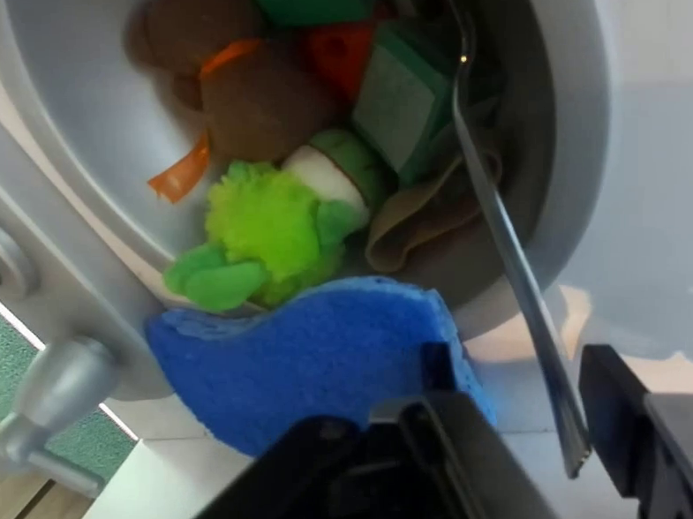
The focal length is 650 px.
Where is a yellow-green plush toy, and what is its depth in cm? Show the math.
Location: (286, 214)
Opposite edges: (217, 312), (340, 130)
Apparent size = sqrt((340 - 217)^2 + (312 - 130)^2) = 220 px
Physical size ≈ 6.8 cm
Depth = focal length * physical size / apparent size = 650 * 6.8 / 220 = 20.1 cm
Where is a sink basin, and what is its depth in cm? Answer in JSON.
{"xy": [109, 125], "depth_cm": 19.7}
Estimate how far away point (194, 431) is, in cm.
29.3
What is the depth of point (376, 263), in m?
0.199
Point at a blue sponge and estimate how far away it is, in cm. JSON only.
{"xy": [317, 359], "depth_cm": 19.1}
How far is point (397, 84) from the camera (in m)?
0.177
